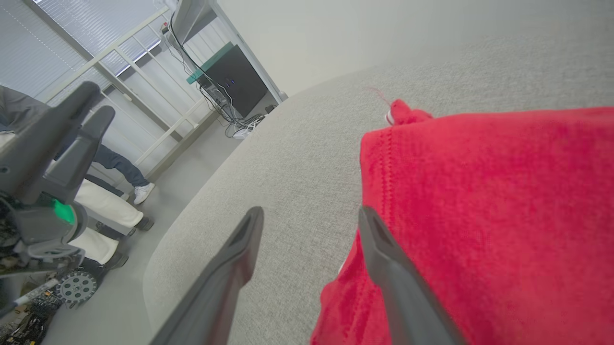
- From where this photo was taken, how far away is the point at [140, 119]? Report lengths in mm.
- Approximately 2503 millimeters
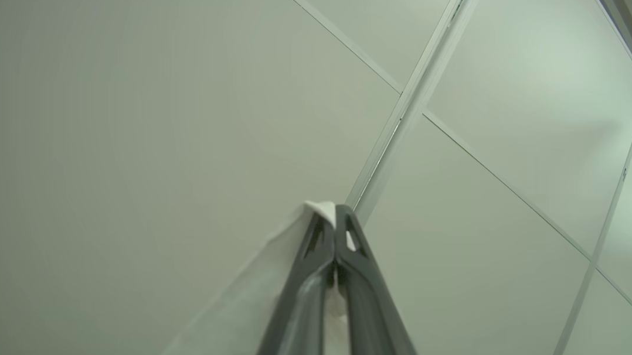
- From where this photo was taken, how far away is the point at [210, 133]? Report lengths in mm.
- Approximately 452 millimeters
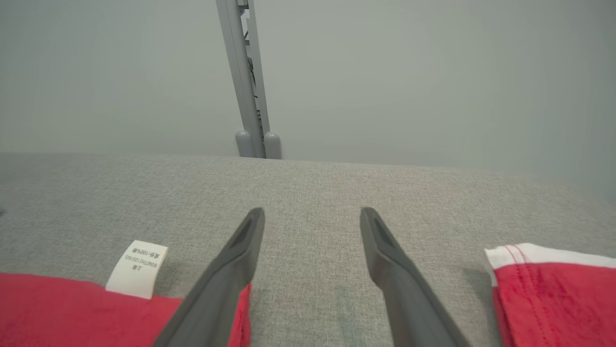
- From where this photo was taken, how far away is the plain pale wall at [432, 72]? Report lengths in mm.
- Approximately 448 millimeters
